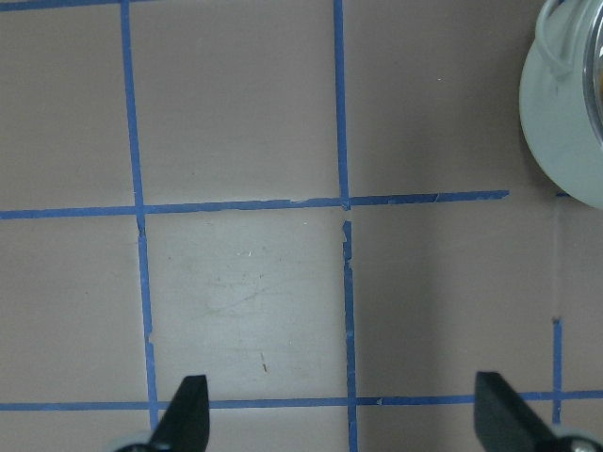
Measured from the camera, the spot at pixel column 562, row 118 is 15.2 in away.
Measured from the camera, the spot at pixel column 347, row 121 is 19.0 in away.
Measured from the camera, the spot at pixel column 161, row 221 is 19.7 in away.
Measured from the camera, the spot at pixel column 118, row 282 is 20.0 in away.
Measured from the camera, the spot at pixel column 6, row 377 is 20.7 in away.
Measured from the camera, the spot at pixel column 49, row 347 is 20.5 in away.
